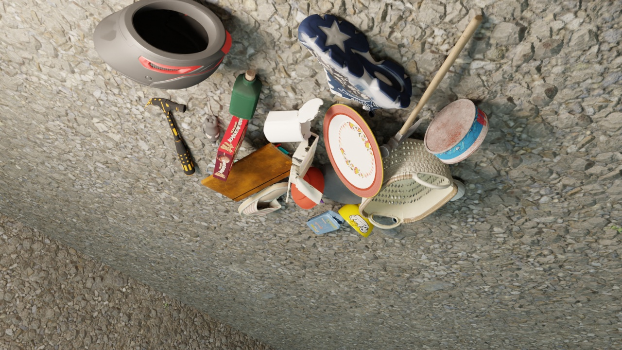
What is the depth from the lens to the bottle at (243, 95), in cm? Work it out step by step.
Edge pixels: (252, 71), (239, 117)
Physical size across the view ≈ 11.2 cm
Apparent size = √((252 − 239)² + (117 − 71)²) = 48 px
Focal length ≈ 450 px
Depth = focal length × physical size ÷ apparent size = 450 × 11.2 ÷ 48 = 105.0 cm
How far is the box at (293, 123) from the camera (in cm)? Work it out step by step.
Edge pixels: (264, 121), (323, 104)
Physical size across the view ≈ 14.5 cm
Apparent size = √((323 − 264)² + (121 − 104)²) = 61 px
Depth = focal length × physical size ÷ apparent size = 450 × 14.5 ÷ 61 = 107.0 cm
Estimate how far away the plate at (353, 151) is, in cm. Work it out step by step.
Edge pixels: (335, 104), (372, 197)
Physical size across the view ≈ 23.2 cm
Apparent size = √((372 − 335)² + (197 − 104)²) = 100 px
Depth = focal length × physical size ÷ apparent size = 450 × 23.2 ÷ 100 = 104.4 cm
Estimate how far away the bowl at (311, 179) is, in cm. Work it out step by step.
Edge pixels: (310, 167), (310, 209)
Physical size across the view ≈ 11.7 cm
Apparent size = 209 − 167 = 42 px
Depth = focal length × physical size ÷ apparent size = 450 × 11.7 ÷ 42 = 125.4 cm
